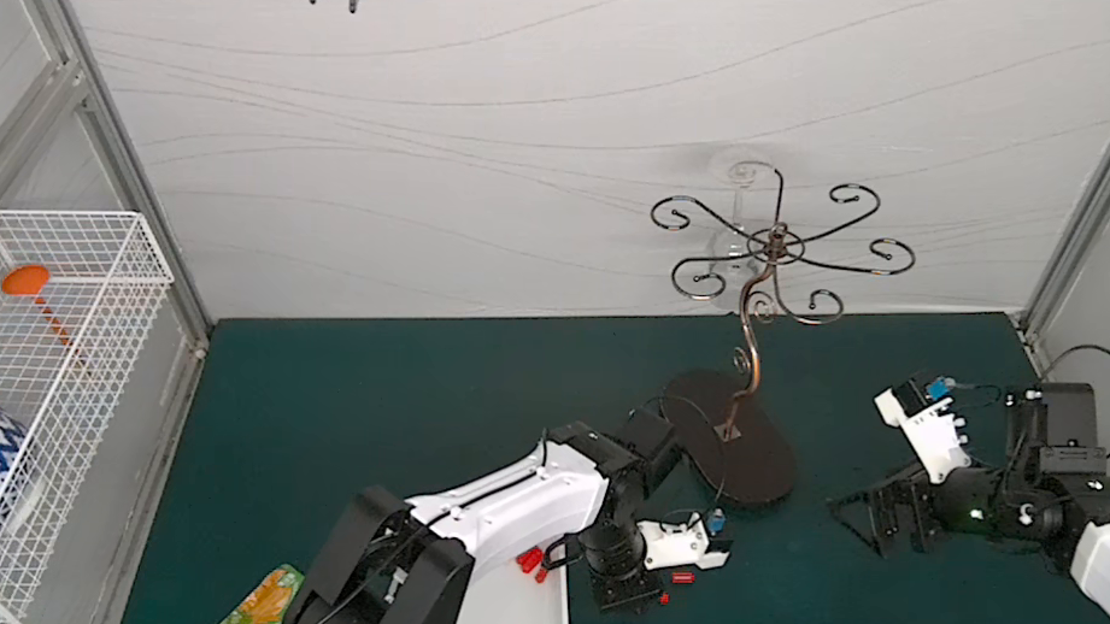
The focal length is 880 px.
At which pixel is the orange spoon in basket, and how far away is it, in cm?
(30, 280), 81.2 cm
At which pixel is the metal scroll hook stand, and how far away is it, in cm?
(720, 419), 108.6 cm
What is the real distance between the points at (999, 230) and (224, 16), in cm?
97.2
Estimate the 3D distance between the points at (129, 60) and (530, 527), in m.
0.73
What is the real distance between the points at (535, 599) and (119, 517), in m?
0.54
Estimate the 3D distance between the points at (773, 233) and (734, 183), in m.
0.09
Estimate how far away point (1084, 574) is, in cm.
59.4
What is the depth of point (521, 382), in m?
1.18
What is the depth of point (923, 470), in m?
0.76
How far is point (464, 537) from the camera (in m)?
0.57
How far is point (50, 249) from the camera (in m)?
0.80
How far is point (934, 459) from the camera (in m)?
0.76
